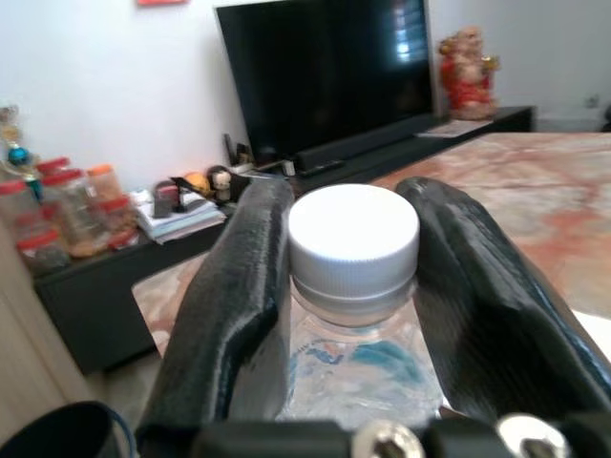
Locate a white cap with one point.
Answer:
(353, 230)

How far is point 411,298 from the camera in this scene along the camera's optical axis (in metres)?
0.082

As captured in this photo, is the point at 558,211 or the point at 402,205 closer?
the point at 402,205

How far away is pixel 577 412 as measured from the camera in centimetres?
6.0

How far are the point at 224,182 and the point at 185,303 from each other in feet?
5.060

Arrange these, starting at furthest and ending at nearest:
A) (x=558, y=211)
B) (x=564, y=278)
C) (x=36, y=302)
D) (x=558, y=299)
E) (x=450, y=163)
(x=36, y=302) > (x=450, y=163) > (x=558, y=211) > (x=564, y=278) > (x=558, y=299)

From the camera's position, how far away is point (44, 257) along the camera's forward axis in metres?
1.124

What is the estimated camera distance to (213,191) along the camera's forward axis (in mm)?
1570

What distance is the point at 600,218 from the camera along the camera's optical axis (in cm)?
44.3

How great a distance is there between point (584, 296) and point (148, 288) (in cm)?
49.2

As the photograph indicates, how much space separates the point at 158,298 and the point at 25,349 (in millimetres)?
710

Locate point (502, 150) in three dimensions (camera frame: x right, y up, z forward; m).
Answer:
(0.417, 0.150, 0.795)

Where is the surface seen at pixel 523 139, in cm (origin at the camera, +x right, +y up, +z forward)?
(48.5, 18.1, 83.5)

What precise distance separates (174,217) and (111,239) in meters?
0.213

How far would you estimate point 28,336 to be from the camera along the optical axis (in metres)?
0.950

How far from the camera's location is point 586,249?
0.392 m

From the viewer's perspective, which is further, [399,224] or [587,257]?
[587,257]

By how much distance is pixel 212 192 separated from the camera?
1.565 meters
